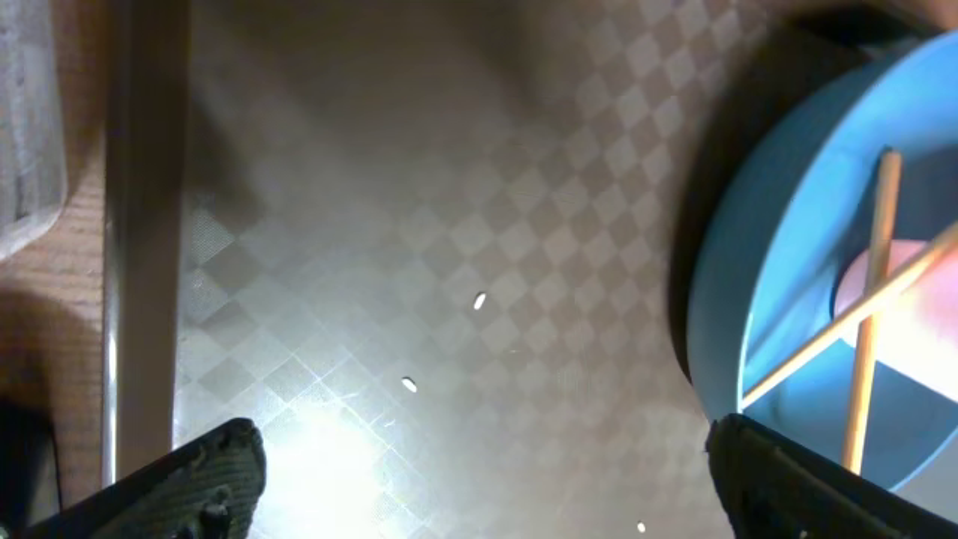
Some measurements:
the light blue cup alignment move from the tool axis (cm; count left and down as positive): [-8.9, -0.8]
depth at the light blue cup (cm): 15.2
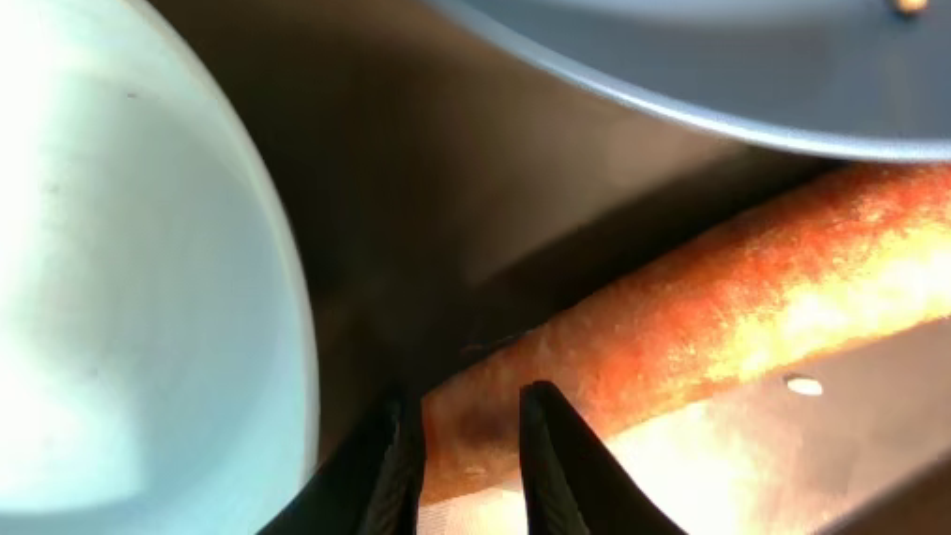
the bowl at pixel <89, 348> alignment move from the tool axis (cm; count left and down as positive): [6.4, -0.3]
depth at the bowl at pixel <89, 348> (cm): 10.4
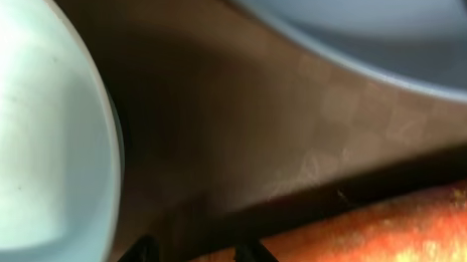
the carrot alignment move from the tool axis (cm; use signs: + is left and down): [-7.0, -0.6]
depth at the carrot (cm): 9.3
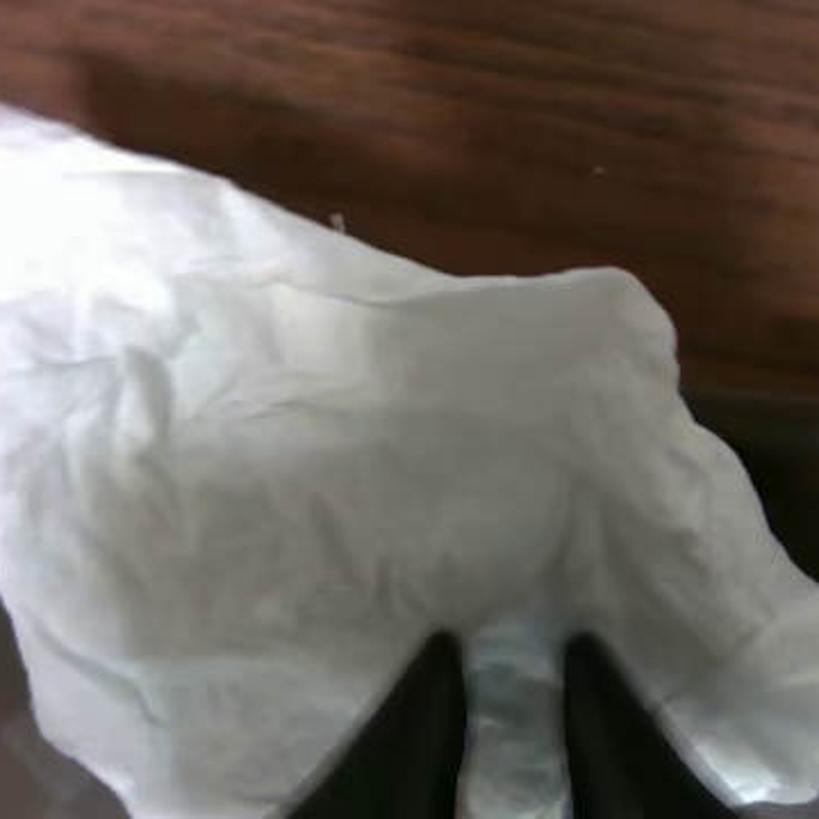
the white tissue alignment move from the tool axis (cm; count left and down as positive): [2.0, -3.2]
depth at the white tissue (cm): 8.2
